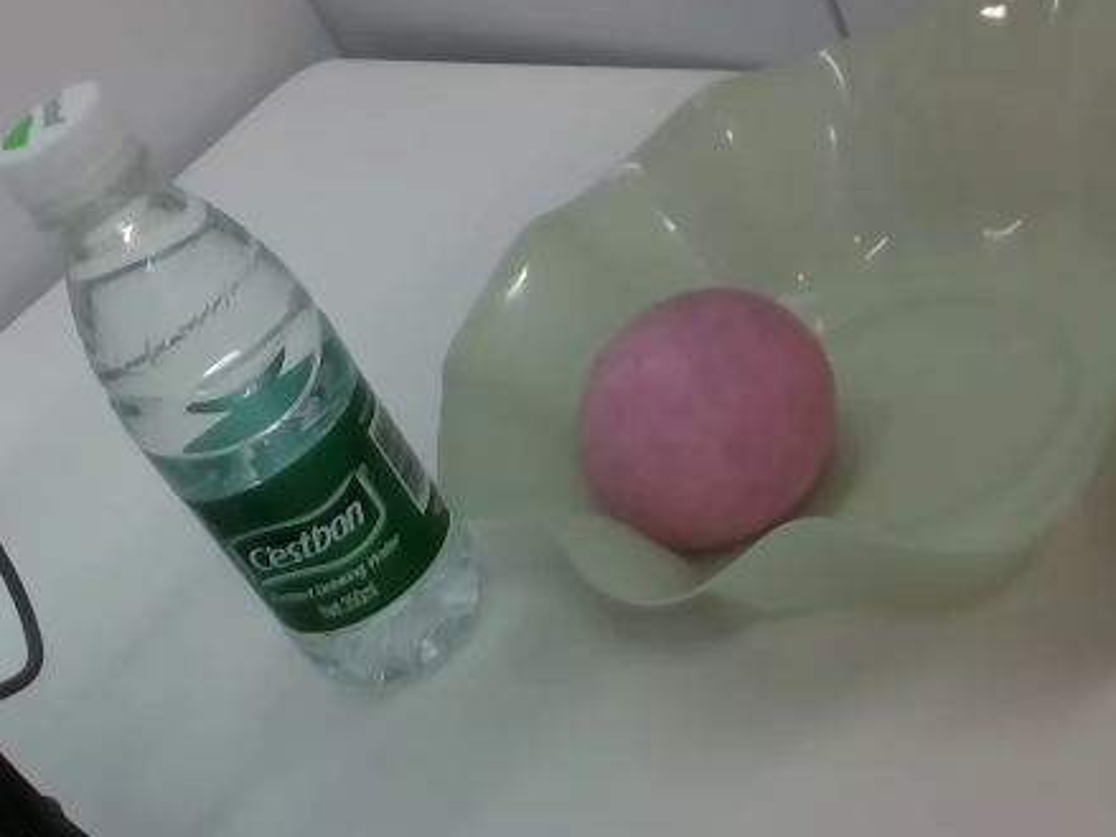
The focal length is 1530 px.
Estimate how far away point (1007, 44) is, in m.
0.408
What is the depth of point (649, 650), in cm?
39.7
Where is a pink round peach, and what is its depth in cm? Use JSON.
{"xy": [710, 413], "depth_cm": 37.0}
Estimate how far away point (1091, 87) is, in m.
0.394
